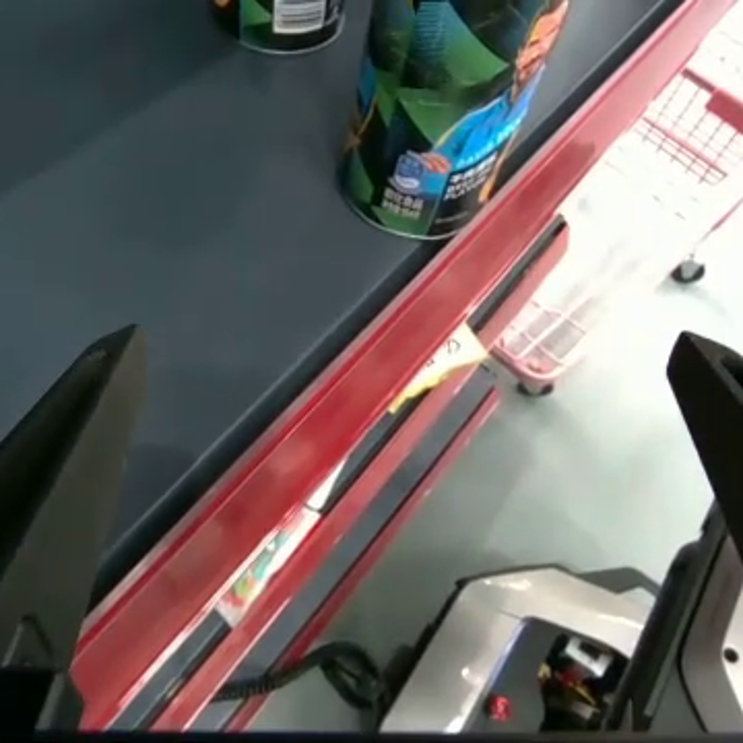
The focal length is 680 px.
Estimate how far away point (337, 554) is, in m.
1.03
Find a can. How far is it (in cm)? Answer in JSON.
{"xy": [457, 52], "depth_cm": 21.2}
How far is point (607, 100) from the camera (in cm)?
35.4
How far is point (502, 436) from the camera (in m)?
1.32
